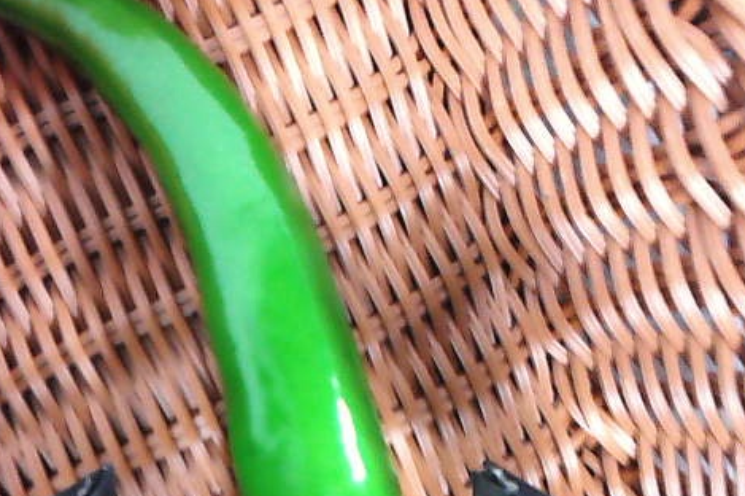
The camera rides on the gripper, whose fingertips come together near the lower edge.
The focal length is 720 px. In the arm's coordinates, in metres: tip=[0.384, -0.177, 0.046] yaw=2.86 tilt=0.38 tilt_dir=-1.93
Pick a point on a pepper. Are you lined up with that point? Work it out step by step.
Pepper: at (286, 436)
Spot straight below the gripper: (297, 488)
Error right in the image ≈ -0.002 m
Error up in the image ≈ 0.011 m
Image right, in the arm's axes = (cos(yaw), sin(yaw)) = (cos(2.86), sin(2.86)) = (-0.961, 0.278)
Image up, in the arm's axes = (-sin(yaw), cos(yaw)) = (-0.278, -0.961)
Move = error right × image right + error up × image up = -0.002 × (-0.961, 0.278) + 0.011 × (-0.278, -0.961) = (-0.001, -0.011) m
New position = tip + move = (0.384, -0.177) + (-0.001, -0.011) = (0.383, -0.188) m
Length of the move = √((-0.001)² + (-0.011)²) = 0.011 m
Lined up (within 0.02 m)? 0.011 < 0.02, so yes
